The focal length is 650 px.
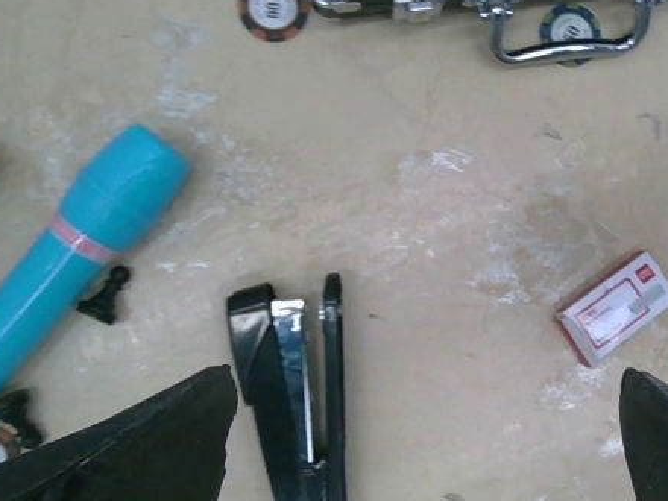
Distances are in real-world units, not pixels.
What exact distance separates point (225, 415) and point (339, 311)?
22.3 cm

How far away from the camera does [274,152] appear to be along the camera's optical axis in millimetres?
401

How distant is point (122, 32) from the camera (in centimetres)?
40.5

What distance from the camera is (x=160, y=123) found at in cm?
40.3

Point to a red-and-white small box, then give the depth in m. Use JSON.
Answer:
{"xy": [620, 305], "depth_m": 0.382}

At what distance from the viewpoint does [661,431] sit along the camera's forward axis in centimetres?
10.7

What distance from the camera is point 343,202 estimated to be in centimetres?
39.9

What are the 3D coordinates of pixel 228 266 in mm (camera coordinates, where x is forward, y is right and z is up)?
(400, -59, -10)

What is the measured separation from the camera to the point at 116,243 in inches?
14.57

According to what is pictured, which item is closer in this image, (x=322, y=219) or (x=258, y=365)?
(x=258, y=365)

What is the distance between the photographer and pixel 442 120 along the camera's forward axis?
1.310 ft

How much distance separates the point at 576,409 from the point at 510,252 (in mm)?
109

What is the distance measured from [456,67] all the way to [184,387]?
319mm

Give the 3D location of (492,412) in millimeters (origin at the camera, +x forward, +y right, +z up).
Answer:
(394, 99, -101)

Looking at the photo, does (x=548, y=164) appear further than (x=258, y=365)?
Yes

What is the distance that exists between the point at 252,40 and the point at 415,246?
0.505ft

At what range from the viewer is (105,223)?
0.362 metres
